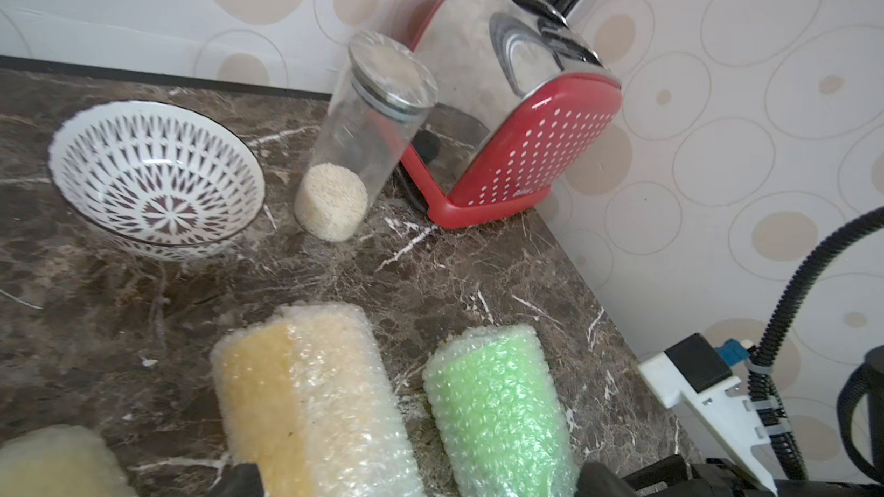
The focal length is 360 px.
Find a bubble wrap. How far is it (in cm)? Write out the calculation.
Pixel: (495, 405)
Endpoints: (459, 489), (570, 452)
Size in pixels = sqrt((570 - 459)**2 + (489 - 452)**2) = 117 px
Physical size ~ 8.2 cm
Depth = focal length * physical size / size in pixels = 360 * 8.2 / 117 = 25.2 cm
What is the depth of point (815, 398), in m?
0.46
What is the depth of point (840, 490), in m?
0.20
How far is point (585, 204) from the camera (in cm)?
60.7
